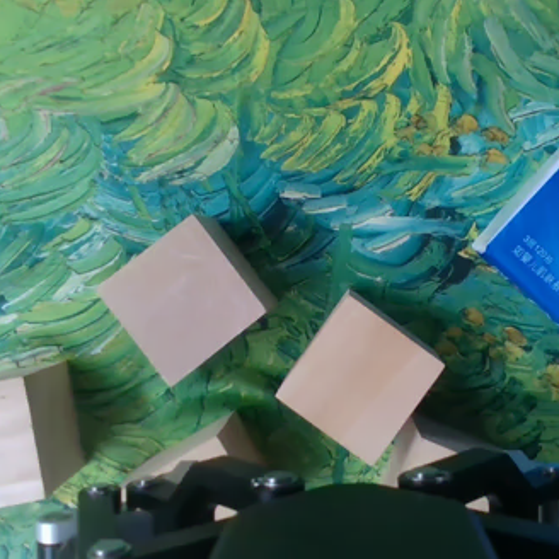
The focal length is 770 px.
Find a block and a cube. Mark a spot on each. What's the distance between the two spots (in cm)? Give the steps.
Block: pixel (365, 372), depth ≈ 36.9 cm
Cube: pixel (186, 295), depth ≈ 36.6 cm
Gap across the image ≈ 9.3 cm
Depth gap = 36.9 − 36.6 = 0.3 cm
Straight-line distance = √(gap across the image² + depth gap²) = √(9.3² + 0.3²) = 9.3 cm
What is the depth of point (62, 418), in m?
0.400
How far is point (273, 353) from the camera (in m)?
0.423
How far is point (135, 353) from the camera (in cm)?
42.1
